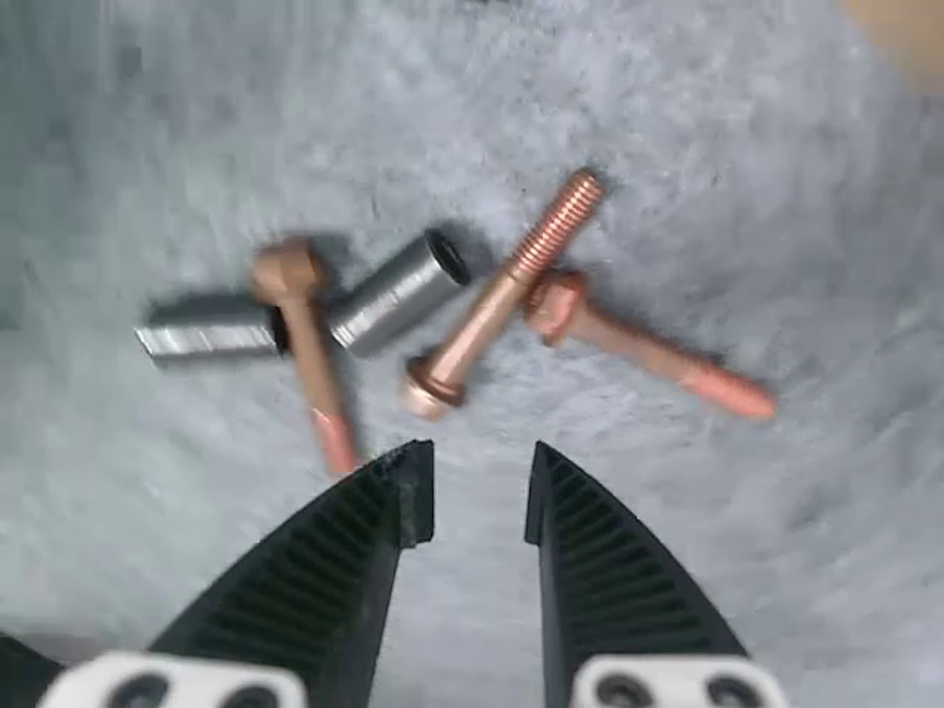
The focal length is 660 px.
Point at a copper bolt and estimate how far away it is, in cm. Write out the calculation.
Pixel: (434, 390)
Endpoints: (411, 410), (602, 189)
Span in pixels = sqrt((602 - 411)^2 + (410 - 189)^2) = 292 px
Physical span: about 7.4 cm
Depth = focal length * physical span / span in pixels = 660 * 7.4 / 292 = 16.7 cm
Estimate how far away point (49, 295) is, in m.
0.181
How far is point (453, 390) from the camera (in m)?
0.177
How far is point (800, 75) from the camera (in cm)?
15.0
